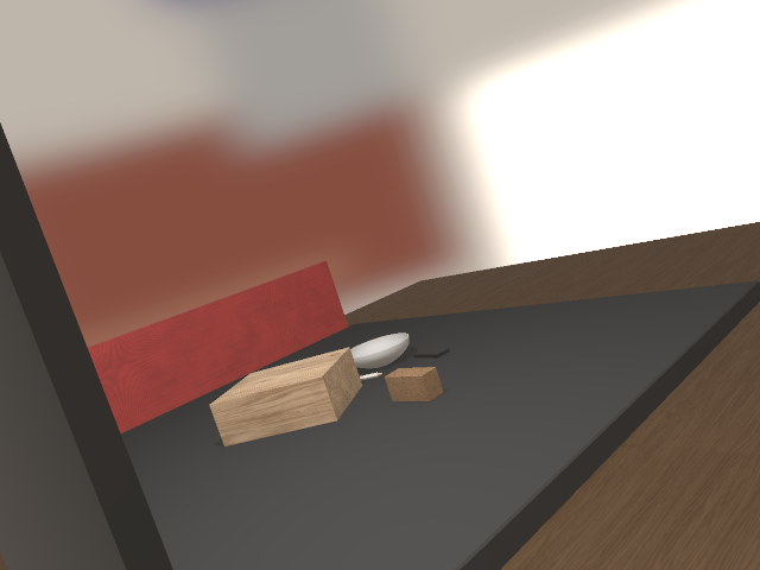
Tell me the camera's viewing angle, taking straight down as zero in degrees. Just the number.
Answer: 84
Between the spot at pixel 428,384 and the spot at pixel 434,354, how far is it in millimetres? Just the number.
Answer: 219
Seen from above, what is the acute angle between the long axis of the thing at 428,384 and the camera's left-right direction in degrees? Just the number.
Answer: 45
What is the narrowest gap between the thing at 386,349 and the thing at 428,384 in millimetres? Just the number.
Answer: 162
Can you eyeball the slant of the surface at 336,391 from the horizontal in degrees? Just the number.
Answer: 90
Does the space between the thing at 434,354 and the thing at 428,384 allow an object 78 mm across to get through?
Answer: Yes
